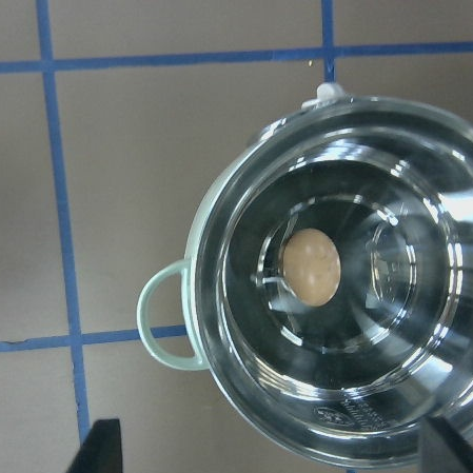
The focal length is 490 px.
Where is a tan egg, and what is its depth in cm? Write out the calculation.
Location: (312, 263)
Edge pixels: (311, 229), (311, 306)
Apparent size = 306 - 229 = 77 px
Actual size ≈ 6.2 cm
Distance = focal length × actual size / apparent size = 490 × 6.2 / 77 = 39.5 cm
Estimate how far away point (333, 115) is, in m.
0.306
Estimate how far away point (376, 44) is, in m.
0.432
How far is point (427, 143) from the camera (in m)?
0.325
